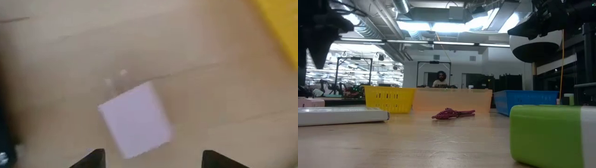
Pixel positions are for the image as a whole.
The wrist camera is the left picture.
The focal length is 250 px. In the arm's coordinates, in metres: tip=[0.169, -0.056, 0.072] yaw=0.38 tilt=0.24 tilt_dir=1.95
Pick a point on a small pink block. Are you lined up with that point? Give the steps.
Small pink block: at (136, 120)
Going straight down, the gripper lands at: (139, 134)
Gap right in the picture ≈ -0.003 m
Gap up in the picture ≈ 0.010 m
Picture right, in the arm's axes = (cos(yaw), sin(yaw)) = (cos(0.38), sin(0.38)) = (0.929, 0.371)
Picture up, in the arm's axes = (-sin(yaw), cos(yaw)) = (-0.371, 0.929)
Move = gap right · picture right + gap up · picture up = -0.003 · (0.929, 0.371) + 0.010 · (-0.371, 0.929) = (-0.006, 0.008) m
Goal = tip + move = (0.169, -0.056) + (-0.006, 0.008) = (0.163, -0.048) m
Length of the move = √((-0.006)² + 0.008²) = 0.010 m
Lined up (within 0.02 m)? 0.010 < 0.02, so yes
